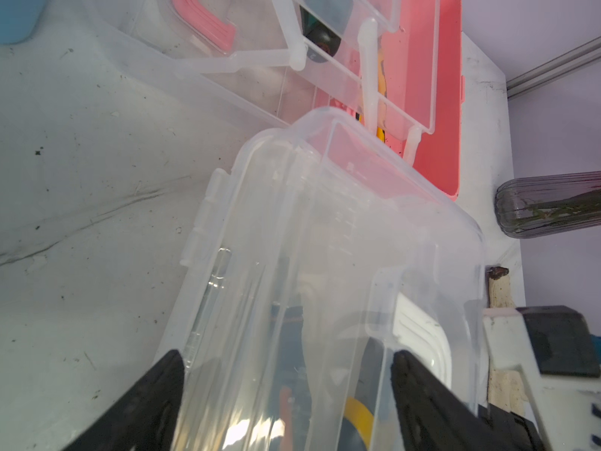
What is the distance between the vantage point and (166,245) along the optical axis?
0.577 ft

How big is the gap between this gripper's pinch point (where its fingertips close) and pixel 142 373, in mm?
125

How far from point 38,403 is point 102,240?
0.285ft

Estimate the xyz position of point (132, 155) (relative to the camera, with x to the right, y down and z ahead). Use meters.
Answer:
(-0.116, -0.045, 0.170)

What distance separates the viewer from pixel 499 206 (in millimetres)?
480

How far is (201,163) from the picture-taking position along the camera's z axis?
0.195 metres

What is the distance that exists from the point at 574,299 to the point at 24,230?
775 mm

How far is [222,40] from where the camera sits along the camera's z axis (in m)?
0.214

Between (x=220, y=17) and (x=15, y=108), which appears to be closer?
(x=15, y=108)

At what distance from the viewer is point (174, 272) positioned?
0.177 m

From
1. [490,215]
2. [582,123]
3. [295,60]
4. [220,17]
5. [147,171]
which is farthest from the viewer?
[582,123]

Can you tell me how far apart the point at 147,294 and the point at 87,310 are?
3.2cm

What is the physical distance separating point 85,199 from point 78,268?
0.040 meters

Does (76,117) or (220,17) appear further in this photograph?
(220,17)

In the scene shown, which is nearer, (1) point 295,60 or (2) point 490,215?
(1) point 295,60

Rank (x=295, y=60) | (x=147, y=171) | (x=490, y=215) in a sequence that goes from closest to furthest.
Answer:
(x=295, y=60) → (x=147, y=171) → (x=490, y=215)

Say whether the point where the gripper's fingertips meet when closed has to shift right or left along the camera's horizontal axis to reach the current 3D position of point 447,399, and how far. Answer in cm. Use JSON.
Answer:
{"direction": "right", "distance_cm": 4.3}

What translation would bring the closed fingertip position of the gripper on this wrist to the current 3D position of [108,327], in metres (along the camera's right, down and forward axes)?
(-0.117, 0.010, 0.058)

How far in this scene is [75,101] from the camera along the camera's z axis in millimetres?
156

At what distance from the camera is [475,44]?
1.741ft

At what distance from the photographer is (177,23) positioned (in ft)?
0.638

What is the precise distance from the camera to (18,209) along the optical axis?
137 millimetres

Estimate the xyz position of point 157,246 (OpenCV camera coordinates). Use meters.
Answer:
(-0.100, 0.014, 0.173)

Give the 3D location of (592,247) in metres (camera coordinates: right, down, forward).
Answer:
(0.547, 0.039, 0.489)

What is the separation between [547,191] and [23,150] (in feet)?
2.132

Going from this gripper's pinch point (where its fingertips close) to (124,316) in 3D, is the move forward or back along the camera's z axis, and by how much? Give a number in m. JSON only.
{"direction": "forward", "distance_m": 0.063}
